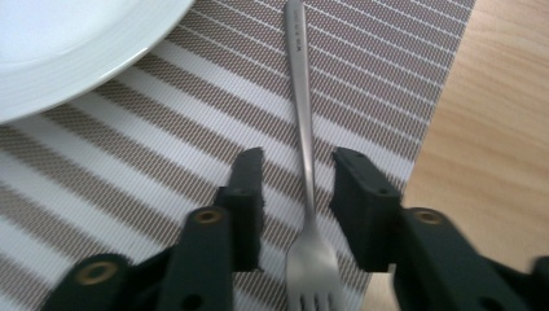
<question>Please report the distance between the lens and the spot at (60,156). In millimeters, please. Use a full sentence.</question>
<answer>The camera is separated from the spot at (60,156) by 132 millimeters.</answer>
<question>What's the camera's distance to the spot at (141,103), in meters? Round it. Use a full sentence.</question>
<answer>The estimated depth of the spot at (141,103) from the camera is 0.14 meters.</answer>
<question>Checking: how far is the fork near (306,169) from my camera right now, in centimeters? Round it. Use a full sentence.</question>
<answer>The fork near (306,169) lies at roughly 13 centimeters from the camera.</answer>
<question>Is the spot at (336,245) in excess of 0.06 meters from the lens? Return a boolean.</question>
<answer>True</answer>
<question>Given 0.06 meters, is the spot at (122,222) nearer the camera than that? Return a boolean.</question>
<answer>False</answer>
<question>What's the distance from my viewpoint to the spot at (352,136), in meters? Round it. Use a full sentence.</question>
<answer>Relative to the camera, the spot at (352,136) sits at a depth of 0.14 meters.</answer>
